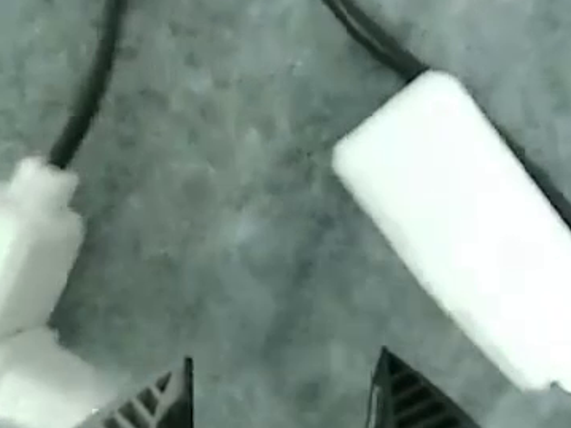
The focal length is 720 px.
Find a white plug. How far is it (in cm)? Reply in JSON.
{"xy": [427, 166], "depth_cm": 11.1}
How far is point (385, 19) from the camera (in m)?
0.134
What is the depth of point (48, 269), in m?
0.137
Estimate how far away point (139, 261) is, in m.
0.148
